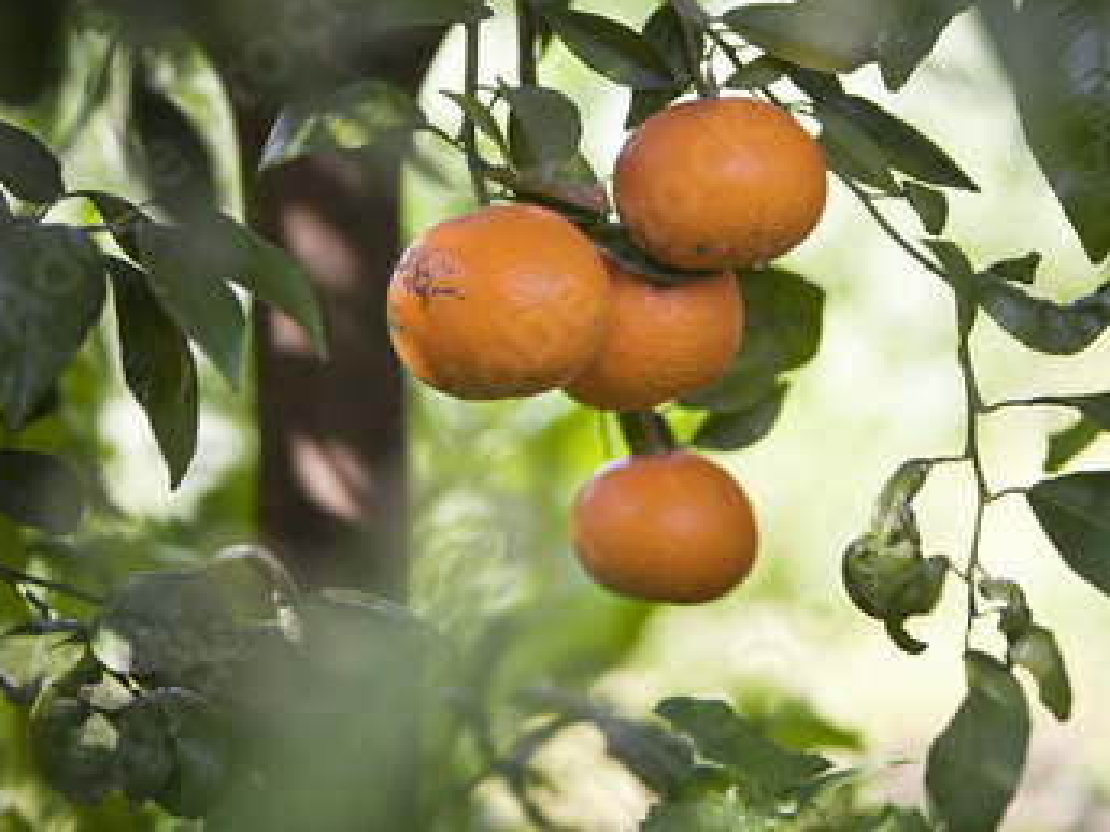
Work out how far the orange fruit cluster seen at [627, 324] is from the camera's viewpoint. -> About 0.708 metres from the camera.
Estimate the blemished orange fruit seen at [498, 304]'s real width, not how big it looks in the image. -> 0.063 metres
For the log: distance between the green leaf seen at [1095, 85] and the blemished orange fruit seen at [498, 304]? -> My estimate is 0.178 metres.
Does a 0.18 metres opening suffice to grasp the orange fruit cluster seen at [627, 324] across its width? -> yep
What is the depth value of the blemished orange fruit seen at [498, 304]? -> That's 0.652 metres.
